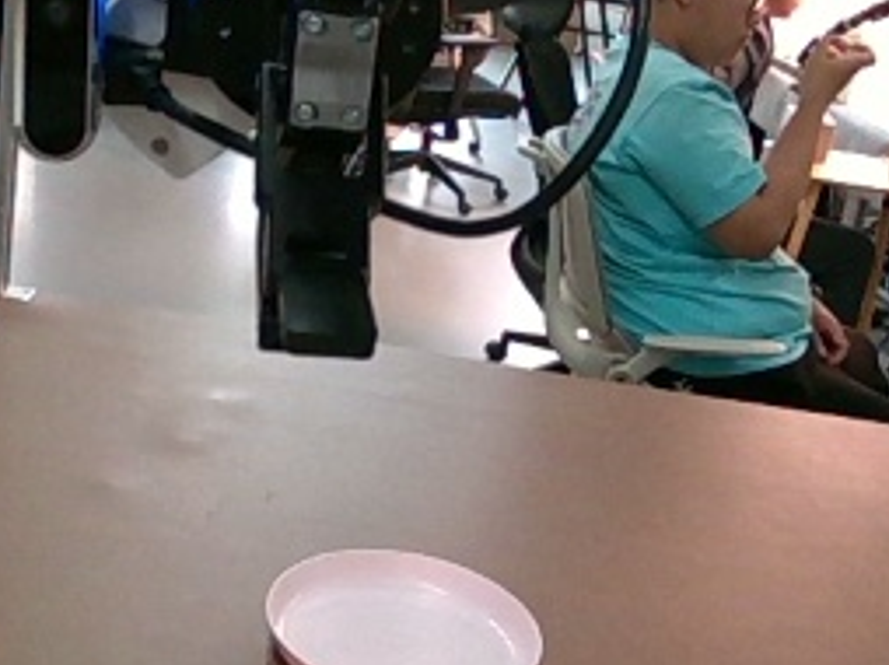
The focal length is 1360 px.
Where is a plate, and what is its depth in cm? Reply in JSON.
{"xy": [418, 638], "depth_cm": 93.1}
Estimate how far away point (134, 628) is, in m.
0.911
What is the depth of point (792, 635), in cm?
103.6
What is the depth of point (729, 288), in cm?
223.0
